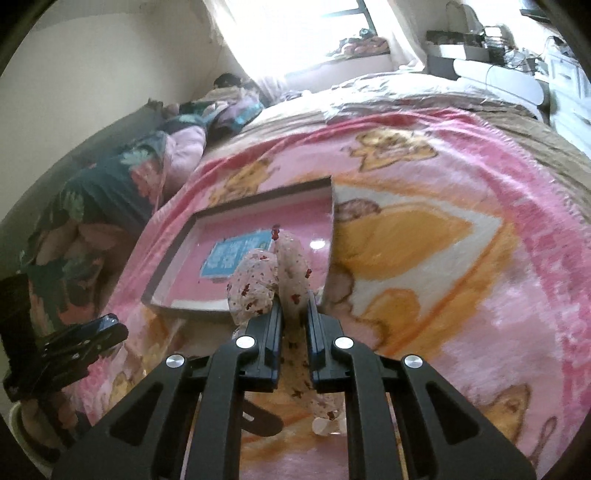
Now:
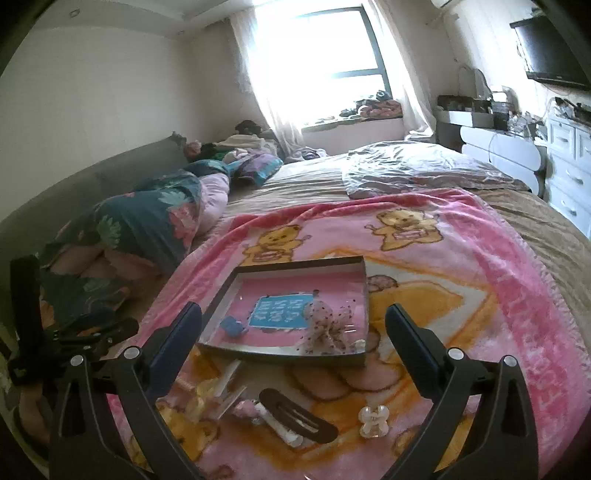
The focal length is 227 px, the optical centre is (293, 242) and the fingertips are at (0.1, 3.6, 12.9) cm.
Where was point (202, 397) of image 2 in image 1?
[146, 366]
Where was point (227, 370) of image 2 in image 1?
[171, 333]
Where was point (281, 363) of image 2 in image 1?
[225, 320]
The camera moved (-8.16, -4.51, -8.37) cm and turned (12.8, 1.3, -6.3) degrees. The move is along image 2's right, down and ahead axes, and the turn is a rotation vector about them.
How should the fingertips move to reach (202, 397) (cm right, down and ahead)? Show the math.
In image 1: (146, 366)
Lens distortion: too large to triangulate
Estimated depth: about 25.8 cm
Right of the camera: about -13.4 cm
Down from the camera: about 22.8 cm
Offset = (right, down, depth) - fingertips = (-13.4, 22.8, 25.8) - (0.1, 3.6, 12.9) = (-13.5, 19.2, 12.9) cm
Between the fingers? no
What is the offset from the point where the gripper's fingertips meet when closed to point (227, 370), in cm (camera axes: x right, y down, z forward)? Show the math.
In image 1: (171, 333)
Lens distortion: too large to triangulate
Estimated depth: about 30.2 cm
Right of the camera: about -10.3 cm
Down from the camera: about 19.9 cm
Offset = (right, down, depth) - fingertips = (-10.3, 19.9, 30.2) - (0.1, 3.6, 12.9) = (-10.4, 16.3, 17.3) cm
Between the fingers? no
